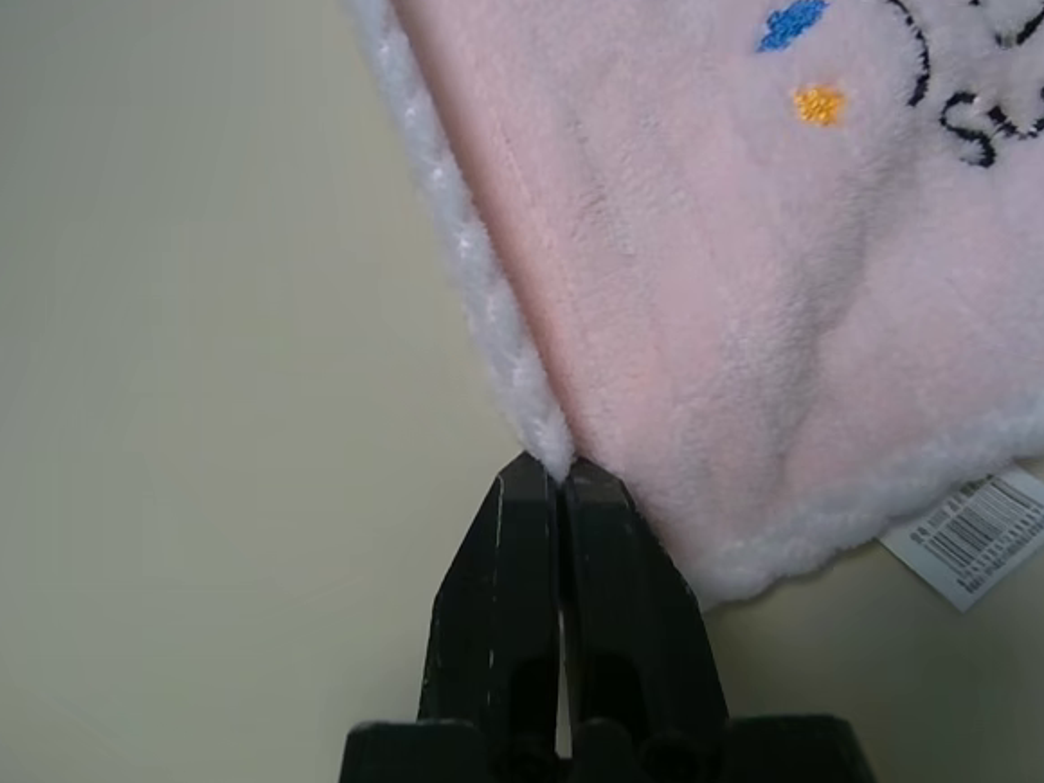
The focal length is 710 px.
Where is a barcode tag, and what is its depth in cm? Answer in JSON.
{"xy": [976, 537], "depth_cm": 11.4}
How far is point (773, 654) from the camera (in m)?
0.117
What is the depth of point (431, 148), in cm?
12.9
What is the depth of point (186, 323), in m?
0.137
